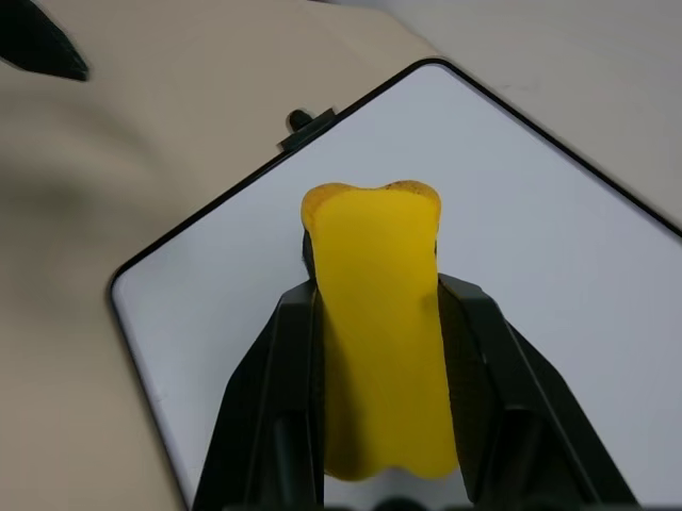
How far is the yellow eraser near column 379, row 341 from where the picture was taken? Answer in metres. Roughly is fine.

approximately 0.09 metres

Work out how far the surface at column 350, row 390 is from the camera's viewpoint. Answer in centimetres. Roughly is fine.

approximately 9 centimetres

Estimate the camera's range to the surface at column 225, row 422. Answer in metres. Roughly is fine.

approximately 0.06 metres

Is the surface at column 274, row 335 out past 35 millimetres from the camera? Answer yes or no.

yes

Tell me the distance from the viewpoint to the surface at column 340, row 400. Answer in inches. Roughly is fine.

approximately 4 inches

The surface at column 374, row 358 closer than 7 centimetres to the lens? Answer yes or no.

no

